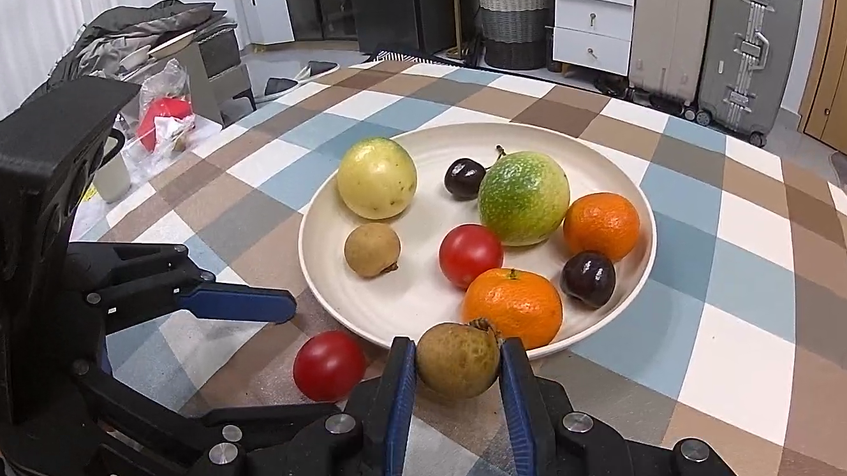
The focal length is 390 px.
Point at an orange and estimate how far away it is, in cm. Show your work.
Position in the image: (520, 303)
Edge pixels: (470, 285), (561, 324)
Size in pixels = √((561 - 470)² + (324 - 285)²) = 99 px
Actual size ≈ 4.0 cm
Distance = focal length · actual size / size in pixels = 390 · 4.0 / 99 = 15.8 cm
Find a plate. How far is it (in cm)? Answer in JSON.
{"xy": [414, 297], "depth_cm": 19.6}
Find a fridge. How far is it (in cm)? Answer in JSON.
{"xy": [393, 4], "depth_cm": 176.8}
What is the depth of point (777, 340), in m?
0.158
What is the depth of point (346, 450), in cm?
7.3
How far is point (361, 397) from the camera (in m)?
0.094
